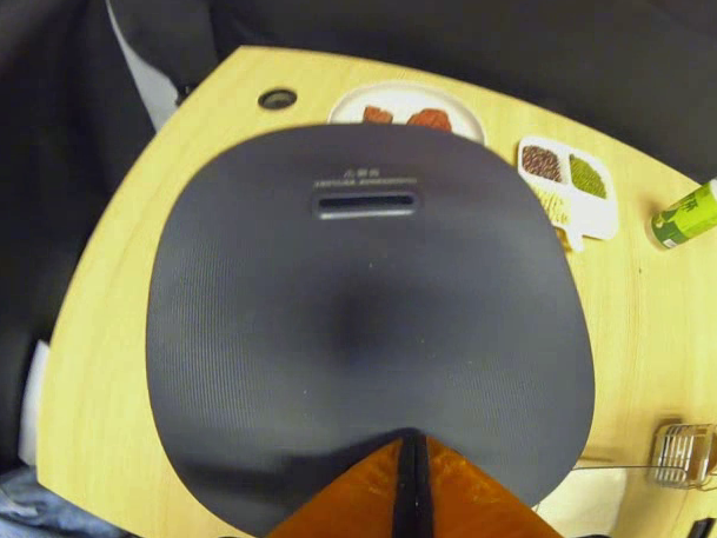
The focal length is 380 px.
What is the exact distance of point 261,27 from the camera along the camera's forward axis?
1.816 feet

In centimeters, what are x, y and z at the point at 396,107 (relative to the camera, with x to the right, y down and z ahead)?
(4.6, -25.4, 47.6)

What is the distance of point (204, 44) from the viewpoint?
2.259 ft

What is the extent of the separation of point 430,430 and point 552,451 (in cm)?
6.6

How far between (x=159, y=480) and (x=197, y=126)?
49.6 centimetres

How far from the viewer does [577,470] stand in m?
0.302

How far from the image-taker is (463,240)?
18.4 cm

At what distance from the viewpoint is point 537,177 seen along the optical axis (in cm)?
44.8

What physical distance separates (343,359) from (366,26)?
1.934 feet

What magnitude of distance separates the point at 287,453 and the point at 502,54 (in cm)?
59.3

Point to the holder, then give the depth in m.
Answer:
(689, 455), 0.246 m

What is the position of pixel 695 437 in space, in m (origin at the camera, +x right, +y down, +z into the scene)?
(0.371, 0.212, 0.252)

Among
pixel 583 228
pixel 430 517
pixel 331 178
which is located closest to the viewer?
pixel 430 517

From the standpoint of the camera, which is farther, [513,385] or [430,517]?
[513,385]

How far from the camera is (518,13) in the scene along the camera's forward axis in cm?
36.4

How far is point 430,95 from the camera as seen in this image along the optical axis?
49.1cm

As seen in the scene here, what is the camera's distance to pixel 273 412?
150mm

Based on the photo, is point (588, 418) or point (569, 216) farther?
point (569, 216)

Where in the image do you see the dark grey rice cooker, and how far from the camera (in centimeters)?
(360, 321), 16.6 centimeters
